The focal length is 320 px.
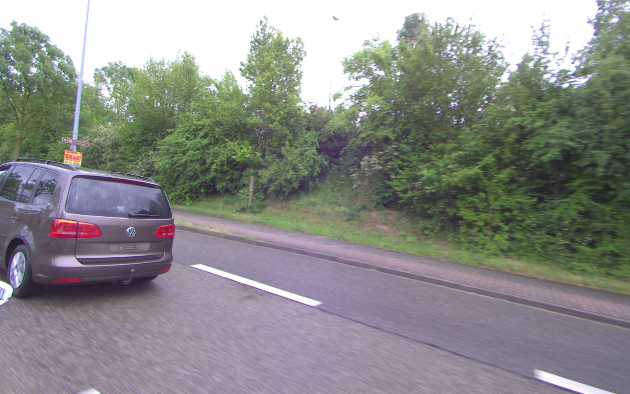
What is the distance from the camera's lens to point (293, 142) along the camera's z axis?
1730cm

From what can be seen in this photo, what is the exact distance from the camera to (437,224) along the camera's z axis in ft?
39.9

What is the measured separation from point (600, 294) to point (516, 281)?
180 centimetres

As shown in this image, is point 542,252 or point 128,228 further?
point 542,252

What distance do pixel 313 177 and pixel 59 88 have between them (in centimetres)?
1363

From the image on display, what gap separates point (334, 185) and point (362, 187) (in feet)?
5.62

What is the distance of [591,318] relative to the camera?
5960mm

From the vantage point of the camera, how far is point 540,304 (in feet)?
20.9

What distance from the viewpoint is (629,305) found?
22.5 ft

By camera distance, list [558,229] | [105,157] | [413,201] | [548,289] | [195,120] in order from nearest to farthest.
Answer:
[548,289] < [558,229] < [413,201] < [195,120] < [105,157]

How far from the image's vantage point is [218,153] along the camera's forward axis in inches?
676

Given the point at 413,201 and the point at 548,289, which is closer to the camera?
the point at 548,289

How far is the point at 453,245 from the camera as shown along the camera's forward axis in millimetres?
11438

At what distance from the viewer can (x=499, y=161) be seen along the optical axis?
36.6 ft

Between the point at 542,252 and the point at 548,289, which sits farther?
the point at 542,252

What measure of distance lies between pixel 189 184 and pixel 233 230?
7540 mm

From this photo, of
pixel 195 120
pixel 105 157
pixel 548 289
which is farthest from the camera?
pixel 105 157

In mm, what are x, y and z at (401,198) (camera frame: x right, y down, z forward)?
(3774, -326, 14410)

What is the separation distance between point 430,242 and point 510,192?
303cm

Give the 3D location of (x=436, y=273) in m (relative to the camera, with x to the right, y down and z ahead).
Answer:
(2.96, 1.61, 7.97)

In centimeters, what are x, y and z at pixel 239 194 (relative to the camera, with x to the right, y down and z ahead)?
(-421, -58, 1775)

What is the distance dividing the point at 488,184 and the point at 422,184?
2317mm

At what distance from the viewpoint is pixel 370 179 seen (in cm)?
1367
